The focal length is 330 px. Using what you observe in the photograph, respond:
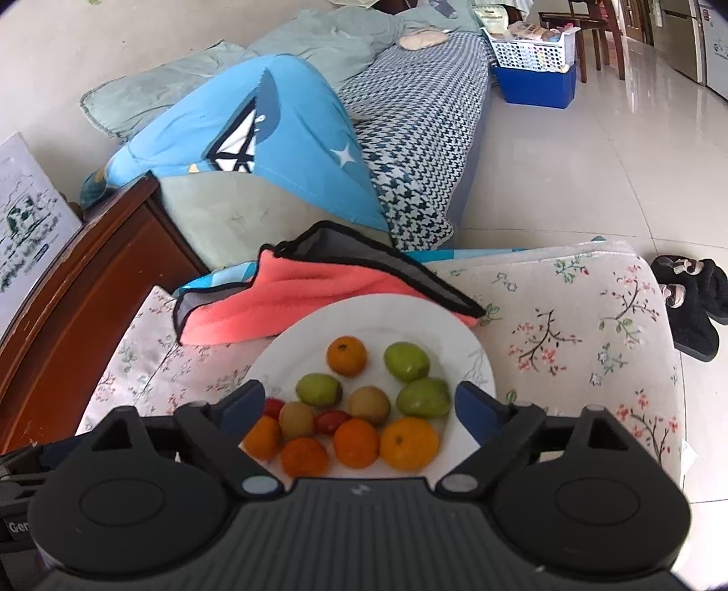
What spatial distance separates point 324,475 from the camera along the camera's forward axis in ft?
0.668

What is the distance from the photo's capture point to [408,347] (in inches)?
8.89

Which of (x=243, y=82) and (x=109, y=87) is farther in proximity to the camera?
(x=109, y=87)

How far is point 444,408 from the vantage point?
19.8cm

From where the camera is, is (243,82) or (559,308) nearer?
(559,308)

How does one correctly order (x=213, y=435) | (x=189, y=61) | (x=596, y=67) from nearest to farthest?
(x=213, y=435)
(x=189, y=61)
(x=596, y=67)

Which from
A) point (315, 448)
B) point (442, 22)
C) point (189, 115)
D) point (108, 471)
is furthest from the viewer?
point (442, 22)

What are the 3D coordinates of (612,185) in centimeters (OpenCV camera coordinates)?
(74.5, -35.4, 74.3)

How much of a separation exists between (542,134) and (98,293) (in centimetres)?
140.6

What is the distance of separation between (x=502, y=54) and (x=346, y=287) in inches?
60.73

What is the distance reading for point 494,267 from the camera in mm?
285

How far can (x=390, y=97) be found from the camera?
61.9 cm

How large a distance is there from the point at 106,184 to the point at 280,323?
44.9 centimetres

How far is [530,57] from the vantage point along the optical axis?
103.0 centimetres

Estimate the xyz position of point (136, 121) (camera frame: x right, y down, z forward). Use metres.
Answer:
(-0.489, -0.406, 0.545)

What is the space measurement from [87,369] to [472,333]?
1.480 ft

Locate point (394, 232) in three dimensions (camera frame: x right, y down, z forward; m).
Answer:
(0.044, -0.089, 0.405)

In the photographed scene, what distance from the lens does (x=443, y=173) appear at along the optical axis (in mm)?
601

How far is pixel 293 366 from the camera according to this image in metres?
0.284

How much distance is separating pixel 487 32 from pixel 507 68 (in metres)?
0.197

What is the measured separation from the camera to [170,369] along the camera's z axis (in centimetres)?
36.1

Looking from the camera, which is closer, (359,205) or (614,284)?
(614,284)

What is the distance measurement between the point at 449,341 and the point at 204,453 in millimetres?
200
